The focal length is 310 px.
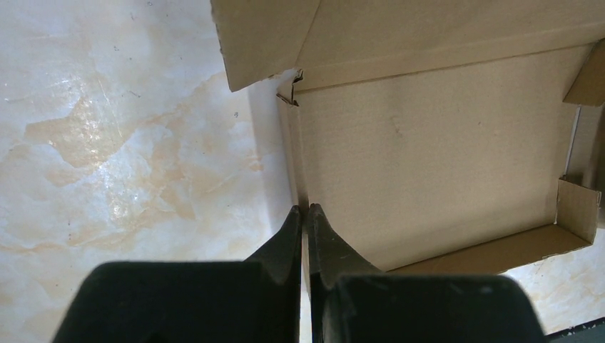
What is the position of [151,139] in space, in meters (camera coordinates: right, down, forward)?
(-0.074, -0.015, 0.146)

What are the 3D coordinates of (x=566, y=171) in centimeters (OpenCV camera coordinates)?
(18.4, 0.0, 21.6)

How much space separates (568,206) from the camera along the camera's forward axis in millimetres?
220

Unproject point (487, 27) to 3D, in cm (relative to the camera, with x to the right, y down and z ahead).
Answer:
(9.0, -7.2, 15.2)

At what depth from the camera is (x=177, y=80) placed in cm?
14.0

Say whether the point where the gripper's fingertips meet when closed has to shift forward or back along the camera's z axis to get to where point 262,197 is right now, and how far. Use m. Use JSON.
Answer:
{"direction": "forward", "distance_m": 0.021}

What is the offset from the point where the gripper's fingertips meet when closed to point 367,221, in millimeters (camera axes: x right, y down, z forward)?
(37, 11, 40)

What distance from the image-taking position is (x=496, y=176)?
0.669 ft

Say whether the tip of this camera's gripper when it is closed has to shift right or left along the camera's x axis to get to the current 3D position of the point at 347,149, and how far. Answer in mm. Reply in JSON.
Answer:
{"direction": "right", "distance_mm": 22}

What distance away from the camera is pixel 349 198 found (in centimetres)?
18.0

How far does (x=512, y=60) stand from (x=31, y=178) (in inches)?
10.13

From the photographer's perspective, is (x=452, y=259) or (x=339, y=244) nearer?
(x=339, y=244)

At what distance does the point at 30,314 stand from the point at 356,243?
182mm

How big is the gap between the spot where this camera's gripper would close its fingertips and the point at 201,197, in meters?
0.057

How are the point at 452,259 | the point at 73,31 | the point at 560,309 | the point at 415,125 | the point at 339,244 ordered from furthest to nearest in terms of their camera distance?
1. the point at 560,309
2. the point at 452,259
3. the point at 415,125
4. the point at 73,31
5. the point at 339,244

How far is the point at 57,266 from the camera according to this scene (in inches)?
6.12

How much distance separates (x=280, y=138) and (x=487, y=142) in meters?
0.131

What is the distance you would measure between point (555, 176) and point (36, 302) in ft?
1.081

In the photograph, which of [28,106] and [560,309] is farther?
[560,309]

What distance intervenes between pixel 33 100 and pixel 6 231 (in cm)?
6.6

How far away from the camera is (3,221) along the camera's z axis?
0.466 ft

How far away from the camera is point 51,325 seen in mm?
166

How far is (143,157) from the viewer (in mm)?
147

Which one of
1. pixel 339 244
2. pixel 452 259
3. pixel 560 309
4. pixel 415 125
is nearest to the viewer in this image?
pixel 339 244

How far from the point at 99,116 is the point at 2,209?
6.3cm

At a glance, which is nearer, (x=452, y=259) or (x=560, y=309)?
(x=452, y=259)

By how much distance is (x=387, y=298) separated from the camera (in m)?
0.032
